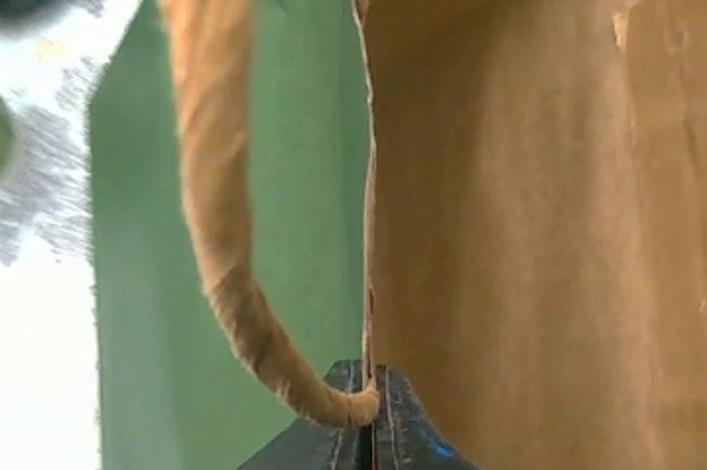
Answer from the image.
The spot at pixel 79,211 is 0.000 m above the table.
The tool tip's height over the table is 0.249 m.
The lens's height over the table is 0.399 m.
